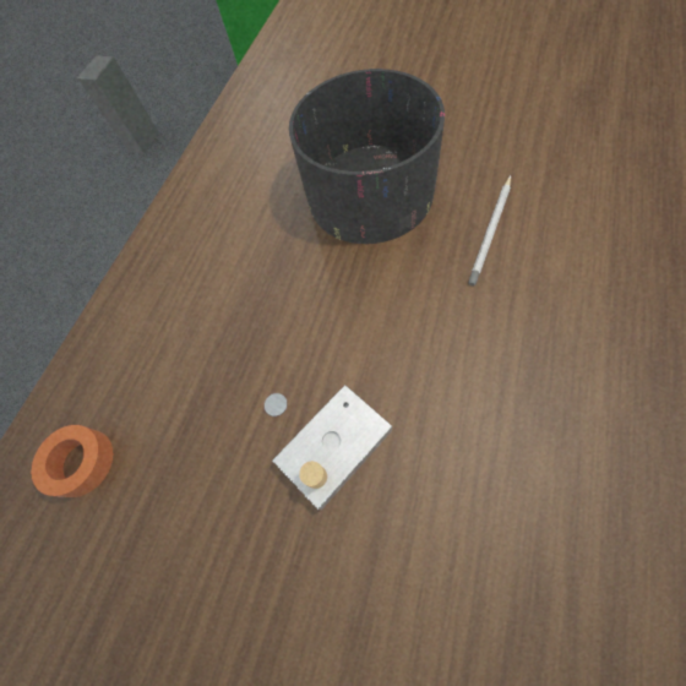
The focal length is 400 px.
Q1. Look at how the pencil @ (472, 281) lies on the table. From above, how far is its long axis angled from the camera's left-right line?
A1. 66 deg

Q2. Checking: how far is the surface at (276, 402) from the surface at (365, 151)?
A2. 11.5 inches

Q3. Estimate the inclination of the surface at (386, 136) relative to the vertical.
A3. 2 deg

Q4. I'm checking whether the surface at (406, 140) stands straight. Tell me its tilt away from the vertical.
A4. 1 deg

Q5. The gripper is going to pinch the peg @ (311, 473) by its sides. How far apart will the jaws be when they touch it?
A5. 0.7 inches

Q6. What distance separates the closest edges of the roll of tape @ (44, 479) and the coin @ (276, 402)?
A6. 5.2 inches

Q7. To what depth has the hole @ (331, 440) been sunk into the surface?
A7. 0.2 inches

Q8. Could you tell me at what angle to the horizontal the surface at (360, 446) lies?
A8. 1 deg

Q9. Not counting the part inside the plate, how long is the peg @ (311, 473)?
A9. 0.8 inches

